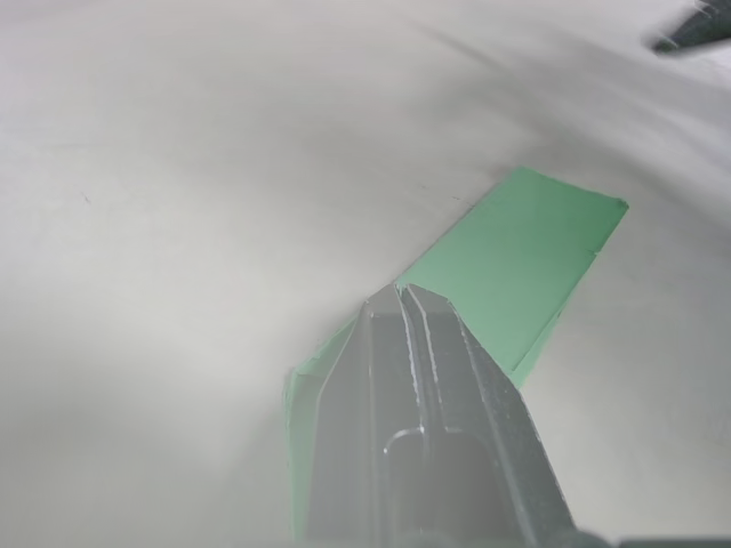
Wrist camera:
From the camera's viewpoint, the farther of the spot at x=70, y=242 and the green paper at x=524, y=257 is the green paper at x=524, y=257.
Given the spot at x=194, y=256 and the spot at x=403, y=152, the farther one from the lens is the spot at x=403, y=152.
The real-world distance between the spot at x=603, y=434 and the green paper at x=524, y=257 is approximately 1.9in.
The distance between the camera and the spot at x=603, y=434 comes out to 3.9in.
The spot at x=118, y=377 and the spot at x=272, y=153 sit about 3.0in from each other.
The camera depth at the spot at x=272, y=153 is 5.2in.
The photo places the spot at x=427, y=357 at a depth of 2.7in.
